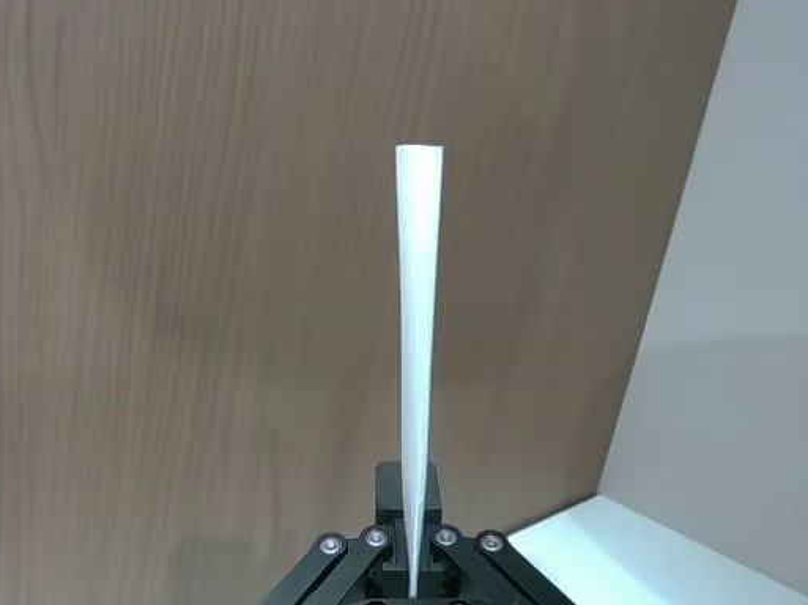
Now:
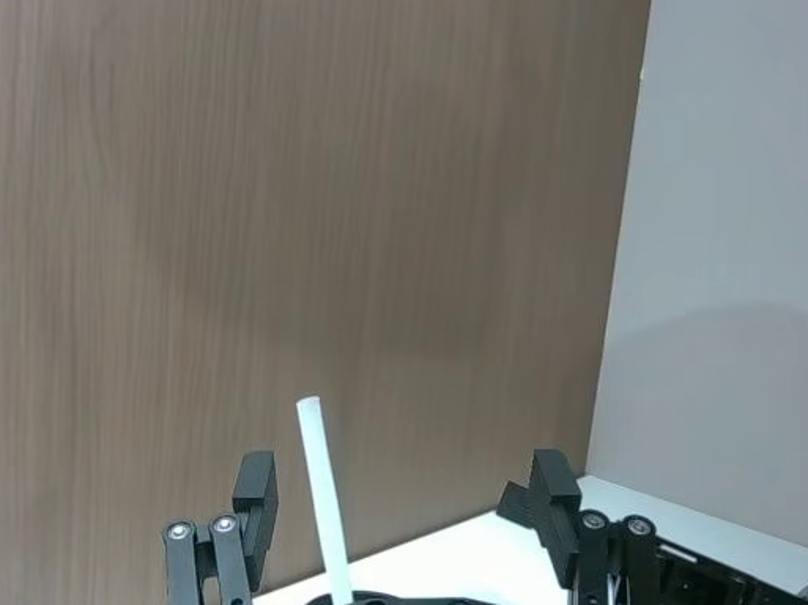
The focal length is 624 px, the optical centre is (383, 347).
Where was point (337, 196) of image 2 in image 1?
[358, 202]
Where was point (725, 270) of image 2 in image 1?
[788, 300]
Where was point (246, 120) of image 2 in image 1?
[248, 104]
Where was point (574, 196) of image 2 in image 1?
[629, 198]
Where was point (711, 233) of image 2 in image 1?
[778, 256]
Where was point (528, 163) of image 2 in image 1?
[585, 160]
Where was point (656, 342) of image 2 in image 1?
[694, 368]
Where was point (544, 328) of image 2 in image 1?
[575, 347]
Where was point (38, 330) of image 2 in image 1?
out of view
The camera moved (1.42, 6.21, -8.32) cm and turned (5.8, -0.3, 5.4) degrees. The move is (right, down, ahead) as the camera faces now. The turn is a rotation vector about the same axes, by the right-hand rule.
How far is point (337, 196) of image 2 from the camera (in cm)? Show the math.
Same point in image 1: (358, 202)
Lens distortion: small
Corrected for the turn = (358, 202) rotated by (-5.8, 0.3, -5.4) degrees = (351, 270)
Shift in y = 270 - 196 = 74 px
Pixels from centre = 270 - 347 = -77 px
Depth = (focal length * move down - pixels from centre * move ahead) / shift = (624 * 6.21 - (-77) * (-8.32)) / 74 = (3875.04 - 640.64) / 74 = 3234.4 / 74 = 43.7 cm
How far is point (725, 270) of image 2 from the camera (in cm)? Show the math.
Same point in image 1: (788, 300)
Lens distortion: small
Corrected for the turn = (788, 300) rotated by (-5.8, 0.3, -5.4) degrees = (787, 325)
Shift in x = 787 - 725 = 62 px
Pixels from centre = 787 - 383 = 404 px
Depth = (focal length * move right - pixels from centre * move ahead) / shift = (624 * 1.42 - 404 * (-8.32)) / 62 = (886.08 - (-3361.28)) / 62 = 4247.36 / 62 = 68.5 cm
